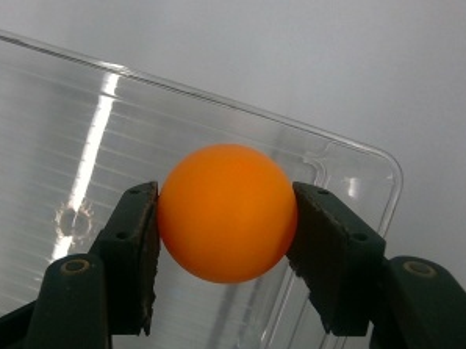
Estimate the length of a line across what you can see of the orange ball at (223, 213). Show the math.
Real size ≈ 3.4 cm
Opposite edges: (158, 213), (296, 213)
Apparent size = 296 - 158 = 138 px
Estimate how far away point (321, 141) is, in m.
0.191
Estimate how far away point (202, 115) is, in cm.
19.4
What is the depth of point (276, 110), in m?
0.192
